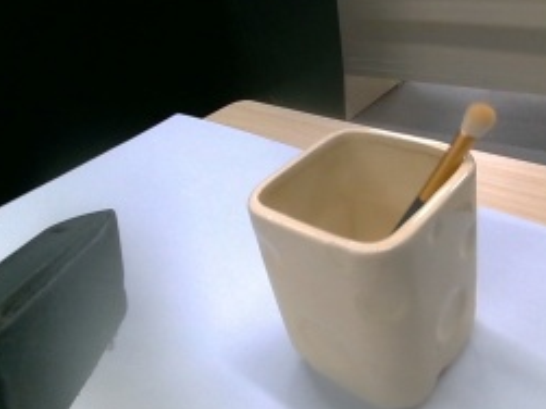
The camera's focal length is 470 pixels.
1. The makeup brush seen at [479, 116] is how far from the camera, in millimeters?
Close to 193 mm.
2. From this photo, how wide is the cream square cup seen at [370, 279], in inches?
It's about 3.8 in across.
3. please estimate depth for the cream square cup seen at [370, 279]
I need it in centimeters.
I'd estimate 17.5 cm.
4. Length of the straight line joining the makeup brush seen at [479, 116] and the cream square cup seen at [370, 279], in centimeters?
8.1 cm
